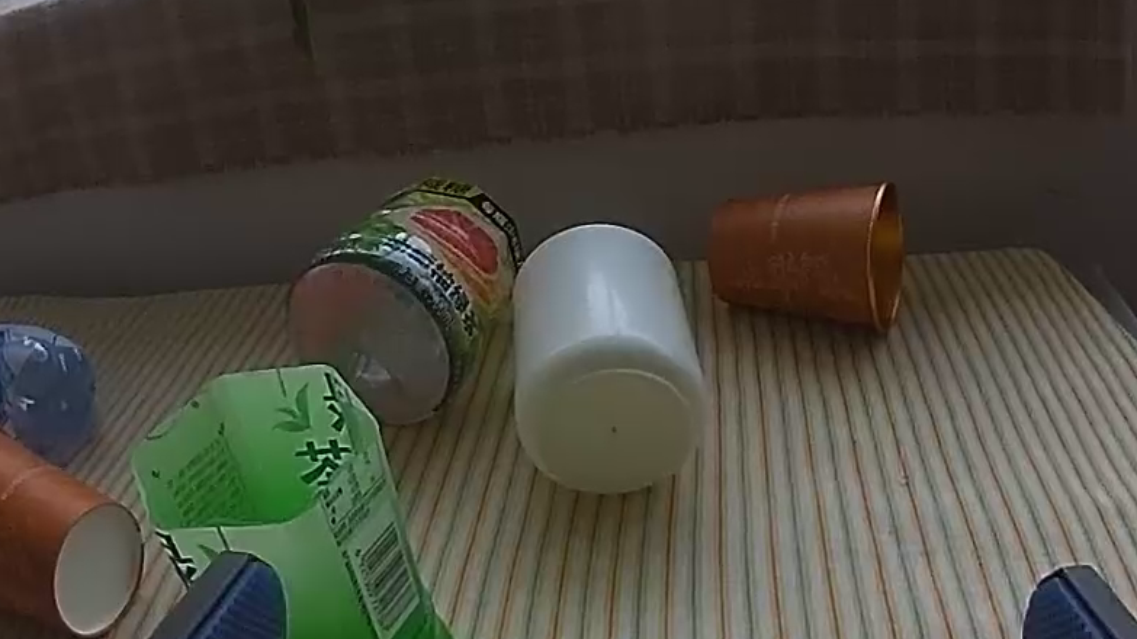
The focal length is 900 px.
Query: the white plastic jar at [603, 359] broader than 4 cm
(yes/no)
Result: yes
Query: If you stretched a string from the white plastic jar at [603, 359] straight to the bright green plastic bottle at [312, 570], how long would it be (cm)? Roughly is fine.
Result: 15 cm
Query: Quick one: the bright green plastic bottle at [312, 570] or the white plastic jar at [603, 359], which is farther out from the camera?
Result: the white plastic jar
